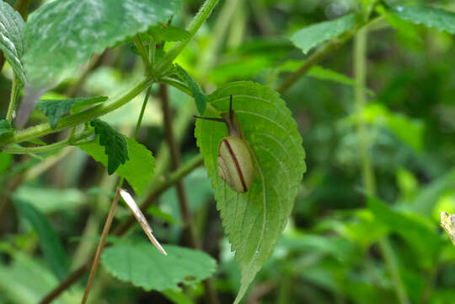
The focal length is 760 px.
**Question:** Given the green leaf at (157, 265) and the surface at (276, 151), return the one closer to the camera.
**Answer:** The surface at (276, 151)

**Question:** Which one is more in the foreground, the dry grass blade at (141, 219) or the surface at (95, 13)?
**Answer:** The surface at (95, 13)

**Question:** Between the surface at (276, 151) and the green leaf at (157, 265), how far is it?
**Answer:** 105 mm

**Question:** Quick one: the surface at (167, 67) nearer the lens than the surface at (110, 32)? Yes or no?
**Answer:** No

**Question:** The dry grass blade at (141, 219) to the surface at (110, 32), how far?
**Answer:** 66 mm

